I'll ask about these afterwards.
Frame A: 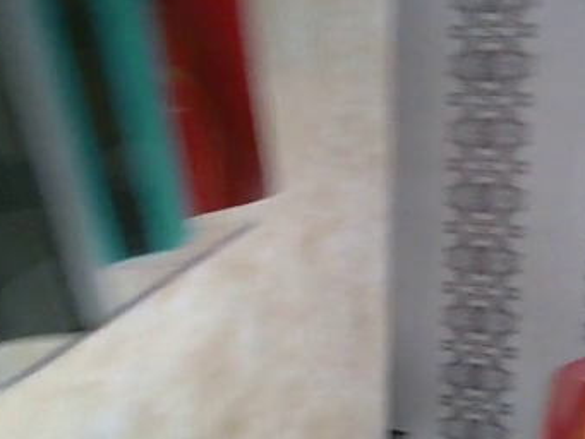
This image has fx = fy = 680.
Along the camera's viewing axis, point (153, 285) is 29.1 cm out.
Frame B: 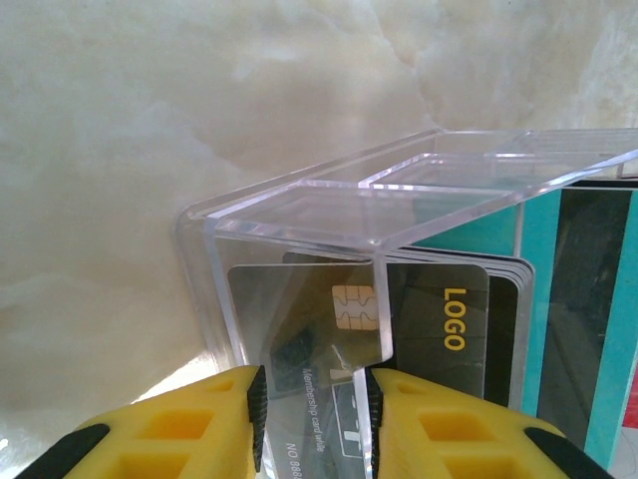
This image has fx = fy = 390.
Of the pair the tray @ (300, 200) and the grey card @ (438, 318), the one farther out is the tray.
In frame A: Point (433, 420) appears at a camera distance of 68.0 cm.
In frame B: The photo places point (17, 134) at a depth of 6.7 cm.
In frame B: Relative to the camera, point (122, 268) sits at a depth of 8.4 cm.
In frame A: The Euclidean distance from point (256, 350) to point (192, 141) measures 19.8 cm.
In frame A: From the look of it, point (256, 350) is 38.0 cm from the camera.
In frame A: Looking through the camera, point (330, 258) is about 47.0 cm away.
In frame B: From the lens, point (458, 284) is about 7.7 cm away.
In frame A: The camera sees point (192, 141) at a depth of 20.8 cm.
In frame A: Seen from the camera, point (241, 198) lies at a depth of 22.2 cm.
